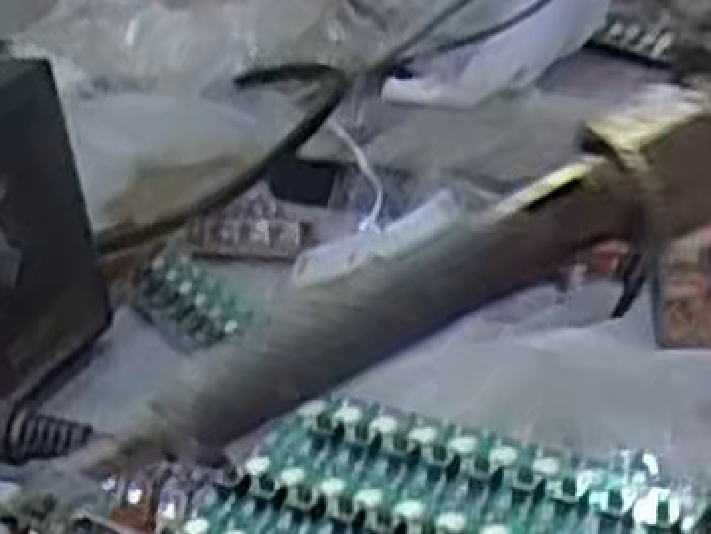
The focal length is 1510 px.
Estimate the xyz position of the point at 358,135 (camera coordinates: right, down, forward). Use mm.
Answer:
(1, -45, 524)

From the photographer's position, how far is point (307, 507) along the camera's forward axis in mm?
300

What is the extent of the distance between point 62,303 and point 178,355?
1.38 inches

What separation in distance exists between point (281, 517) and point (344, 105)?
0.249m

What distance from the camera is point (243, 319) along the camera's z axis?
41.9 centimetres

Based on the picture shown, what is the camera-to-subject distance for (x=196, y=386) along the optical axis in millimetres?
405

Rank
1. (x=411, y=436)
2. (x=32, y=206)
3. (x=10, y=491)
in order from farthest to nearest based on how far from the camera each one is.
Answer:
(x=32, y=206), (x=10, y=491), (x=411, y=436)

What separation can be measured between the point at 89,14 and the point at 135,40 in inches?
6.58

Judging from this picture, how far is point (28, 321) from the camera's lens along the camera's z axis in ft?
1.287

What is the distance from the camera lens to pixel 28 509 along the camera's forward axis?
34.2 cm

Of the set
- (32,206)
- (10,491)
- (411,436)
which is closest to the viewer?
(411,436)

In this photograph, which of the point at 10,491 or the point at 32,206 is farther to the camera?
the point at 32,206

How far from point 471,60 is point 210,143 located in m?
0.121

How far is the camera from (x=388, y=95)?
565mm

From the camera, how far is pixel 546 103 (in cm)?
58.2

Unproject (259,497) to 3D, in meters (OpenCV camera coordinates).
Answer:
(-0.020, 0.047, 0.306)

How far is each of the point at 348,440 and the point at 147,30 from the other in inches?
12.84

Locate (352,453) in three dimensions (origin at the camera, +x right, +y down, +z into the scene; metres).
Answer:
(-0.001, 0.039, 0.315)

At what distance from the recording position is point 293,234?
471mm

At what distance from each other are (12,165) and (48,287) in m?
0.036

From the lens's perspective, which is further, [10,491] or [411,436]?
[10,491]

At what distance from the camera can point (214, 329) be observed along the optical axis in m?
0.417
